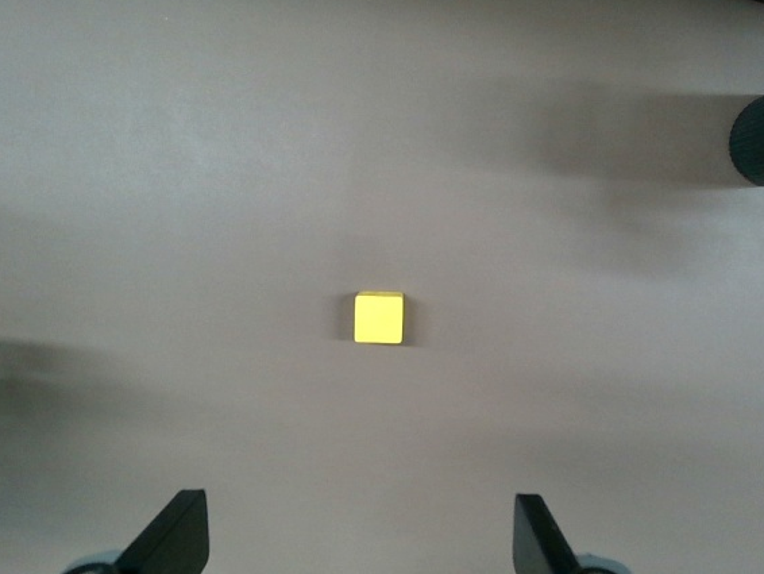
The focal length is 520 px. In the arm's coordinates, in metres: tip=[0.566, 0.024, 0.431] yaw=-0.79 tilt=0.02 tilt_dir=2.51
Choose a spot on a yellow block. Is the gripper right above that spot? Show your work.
Yellow block: at (377, 311)
Where the gripper would land: (394, 330)
Gap right in the image ≈ -0.018 m
Gap up in the image ≈ 0.019 m
Image right, in the arm's axes = (cos(yaw), sin(yaw)) = (cos(-0.79), sin(-0.79)) = (0.704, -0.710)
Image up, in the arm's axes = (-sin(yaw), cos(yaw)) = (0.710, 0.704)
Move = gap right × image right + gap up × image up = -0.018 × (0.704, -0.710) + 0.019 × (0.710, 0.704) = (0.001, 0.026) m
Target = tip + move = (0.566, 0.024) + (0.001, 0.026) = (0.567, 0.050) m
Length of the move = √(0.001² + 0.026²) = 0.026 m
Lined up (within 0.02 m)? 0.026 ≥ 0.02, so no
